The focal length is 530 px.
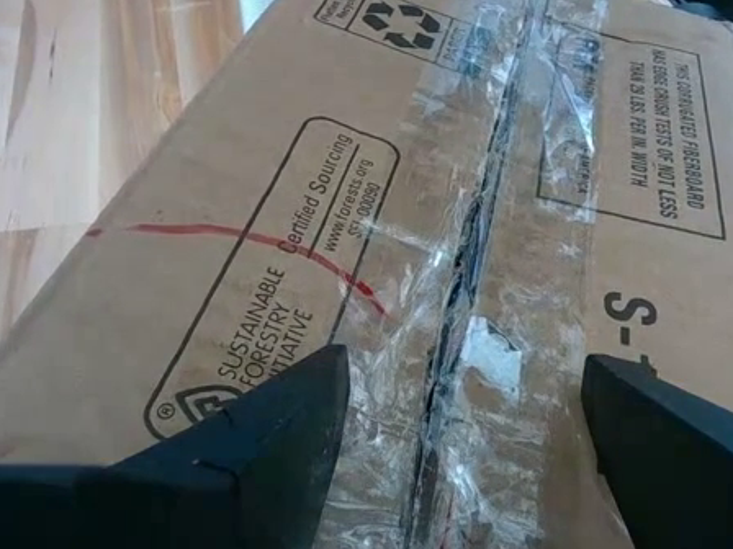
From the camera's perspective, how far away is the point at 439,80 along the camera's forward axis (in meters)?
0.160

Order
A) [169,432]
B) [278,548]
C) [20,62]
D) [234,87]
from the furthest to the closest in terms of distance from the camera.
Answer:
[20,62]
[234,87]
[169,432]
[278,548]

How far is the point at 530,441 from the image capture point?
3.94 inches

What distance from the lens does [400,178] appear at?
138 millimetres

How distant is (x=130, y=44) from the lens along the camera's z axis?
12.25 inches

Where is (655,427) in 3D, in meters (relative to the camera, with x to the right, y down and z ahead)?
(0.043, 0.023, 0.075)

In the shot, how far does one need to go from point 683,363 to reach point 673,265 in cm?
2.8

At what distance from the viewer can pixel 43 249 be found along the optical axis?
0.233m

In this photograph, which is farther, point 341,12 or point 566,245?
point 341,12

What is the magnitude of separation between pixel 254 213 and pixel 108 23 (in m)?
0.259

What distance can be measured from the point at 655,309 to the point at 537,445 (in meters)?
0.046

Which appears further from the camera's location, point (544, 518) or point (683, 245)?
point (683, 245)

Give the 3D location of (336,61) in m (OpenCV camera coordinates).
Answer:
(-0.009, -0.064, 0.162)

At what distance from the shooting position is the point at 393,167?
0.140 metres

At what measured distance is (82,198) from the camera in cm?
24.9

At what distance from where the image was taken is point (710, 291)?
0.398 feet

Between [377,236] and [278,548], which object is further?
[377,236]

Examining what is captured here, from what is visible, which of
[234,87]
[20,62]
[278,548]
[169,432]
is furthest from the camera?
[20,62]

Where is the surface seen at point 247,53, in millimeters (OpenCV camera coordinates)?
(-35, -66, 162)

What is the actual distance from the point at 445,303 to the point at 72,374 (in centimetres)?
7.6

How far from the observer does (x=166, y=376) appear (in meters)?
0.106

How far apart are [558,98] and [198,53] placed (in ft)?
0.760

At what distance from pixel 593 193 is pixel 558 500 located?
0.082 meters
